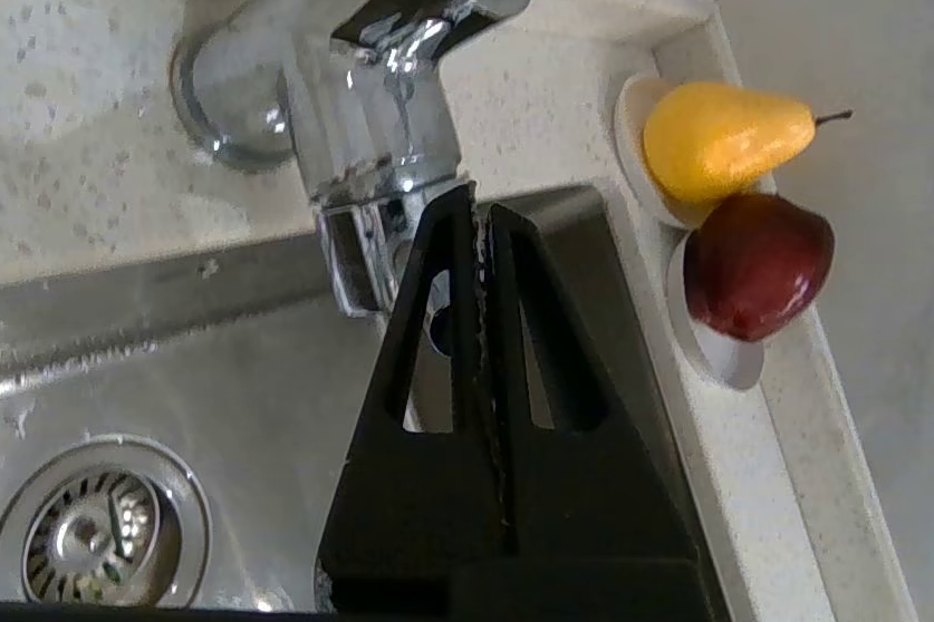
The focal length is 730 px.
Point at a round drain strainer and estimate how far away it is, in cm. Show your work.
Pixel: (100, 542)
Endpoints: (5, 516), (206, 524)
Apparent span = sqrt((206 - 5)^2 + (524 - 516)^2) = 201 px
True span: about 10.6 cm
Distance = focal length * true span / apparent span = 730 * 10.6 / 201 = 38.5 cm
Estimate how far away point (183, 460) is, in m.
0.420
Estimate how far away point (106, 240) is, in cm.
20.8
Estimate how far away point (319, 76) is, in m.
0.206
